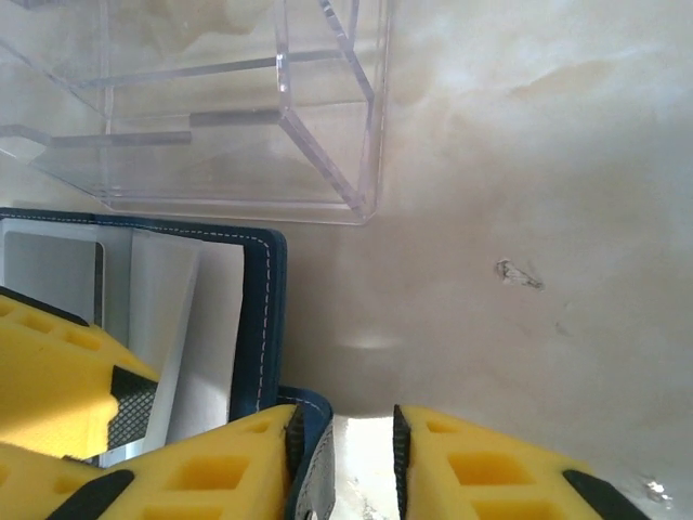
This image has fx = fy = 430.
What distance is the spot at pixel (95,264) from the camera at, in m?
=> 0.135 m
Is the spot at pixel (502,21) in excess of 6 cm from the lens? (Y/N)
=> Y
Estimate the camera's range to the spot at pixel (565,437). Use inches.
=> 4.1 in
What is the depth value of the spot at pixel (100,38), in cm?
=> 15.6 cm
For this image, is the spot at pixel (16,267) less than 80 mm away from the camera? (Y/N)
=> N
